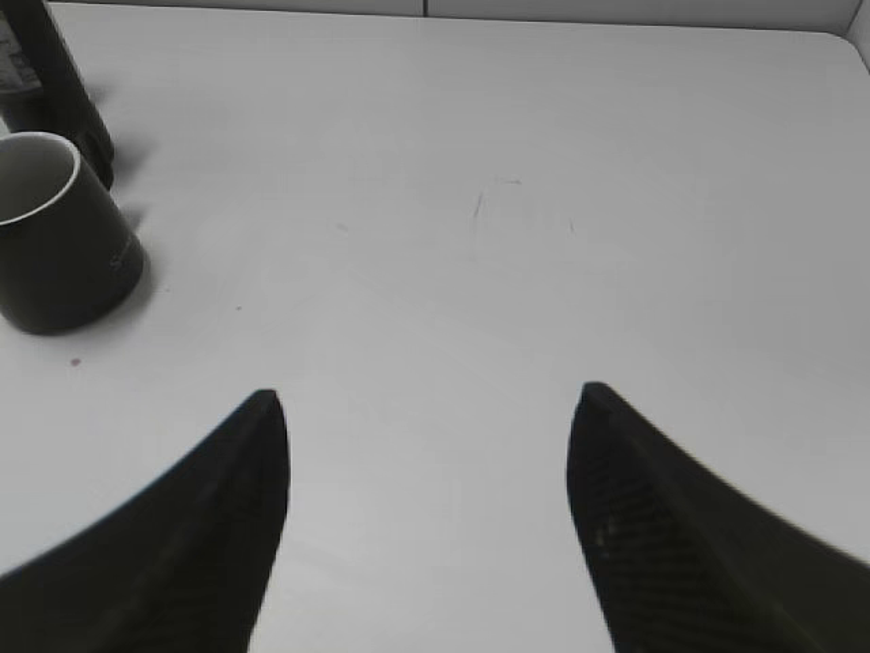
Are the gripper fingertips closer than 72 cm to the black mug near (57, 238)? (Y/N)

Y

